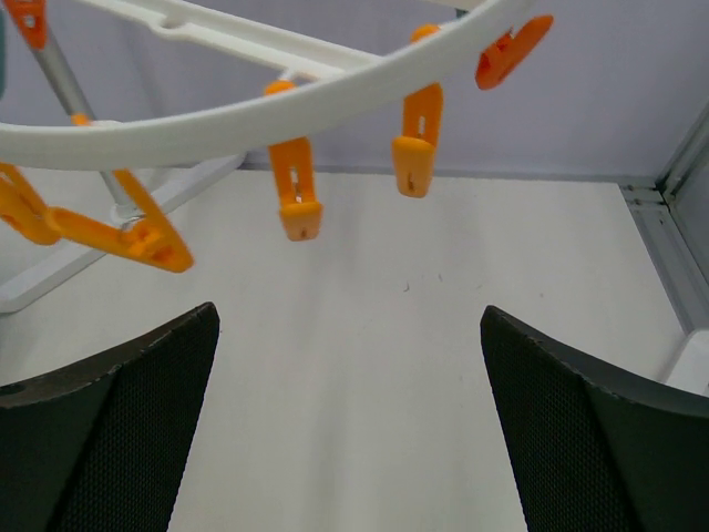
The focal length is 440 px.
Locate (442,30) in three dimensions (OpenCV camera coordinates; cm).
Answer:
(2.7, -7.2, 13.2)

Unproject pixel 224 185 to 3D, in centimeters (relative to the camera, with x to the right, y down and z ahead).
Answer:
(-18.8, -11.4, 61.9)

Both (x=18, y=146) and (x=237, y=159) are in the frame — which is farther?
(x=237, y=159)

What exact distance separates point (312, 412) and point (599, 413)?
0.36 meters

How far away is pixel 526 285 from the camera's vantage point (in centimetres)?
49.4

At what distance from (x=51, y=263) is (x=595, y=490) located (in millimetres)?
587

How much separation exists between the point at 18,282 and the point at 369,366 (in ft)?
1.34

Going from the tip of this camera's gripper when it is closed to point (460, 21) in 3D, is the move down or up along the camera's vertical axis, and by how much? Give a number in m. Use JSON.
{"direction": "up", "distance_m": 0.096}

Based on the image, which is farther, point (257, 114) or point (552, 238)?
point (552, 238)

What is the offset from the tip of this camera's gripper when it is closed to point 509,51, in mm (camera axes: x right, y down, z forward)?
(73, -116, 49)

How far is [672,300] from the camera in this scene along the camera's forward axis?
1.574 feet

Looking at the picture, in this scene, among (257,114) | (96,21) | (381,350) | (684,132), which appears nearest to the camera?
(257,114)

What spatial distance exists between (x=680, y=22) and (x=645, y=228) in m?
0.24

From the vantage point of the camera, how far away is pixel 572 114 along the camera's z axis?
56.4 cm

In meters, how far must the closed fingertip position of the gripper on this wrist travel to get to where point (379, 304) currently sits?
0.34

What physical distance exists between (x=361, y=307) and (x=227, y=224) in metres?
0.22

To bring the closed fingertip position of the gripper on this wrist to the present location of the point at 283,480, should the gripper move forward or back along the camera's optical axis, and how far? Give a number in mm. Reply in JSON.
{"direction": "forward", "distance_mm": 219}

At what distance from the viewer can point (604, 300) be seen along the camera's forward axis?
0.48 m

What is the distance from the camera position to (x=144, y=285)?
1.660ft

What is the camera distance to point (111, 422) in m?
0.09

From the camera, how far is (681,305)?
47.7 cm

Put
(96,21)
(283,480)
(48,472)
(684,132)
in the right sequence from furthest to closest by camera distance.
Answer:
(684,132), (96,21), (283,480), (48,472)

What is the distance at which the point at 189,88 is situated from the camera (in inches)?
23.00

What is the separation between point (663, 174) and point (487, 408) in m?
0.47

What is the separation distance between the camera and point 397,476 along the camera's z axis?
1.211ft

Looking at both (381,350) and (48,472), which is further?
(381,350)

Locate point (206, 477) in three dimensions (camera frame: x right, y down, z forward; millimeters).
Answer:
(-129, 182, 371)
